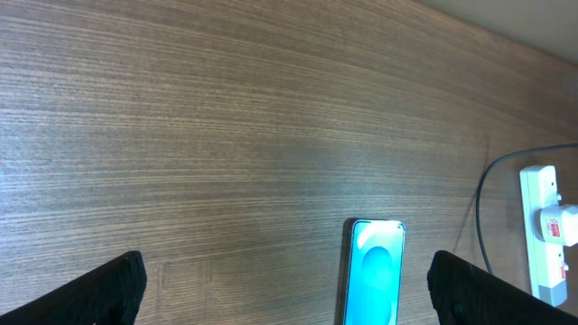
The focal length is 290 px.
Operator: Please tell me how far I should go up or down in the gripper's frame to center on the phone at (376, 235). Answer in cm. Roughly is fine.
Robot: down: 13cm
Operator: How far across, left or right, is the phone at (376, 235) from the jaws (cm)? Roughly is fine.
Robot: right: 9cm
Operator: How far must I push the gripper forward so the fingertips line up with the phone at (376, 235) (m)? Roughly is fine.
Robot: 0.17m
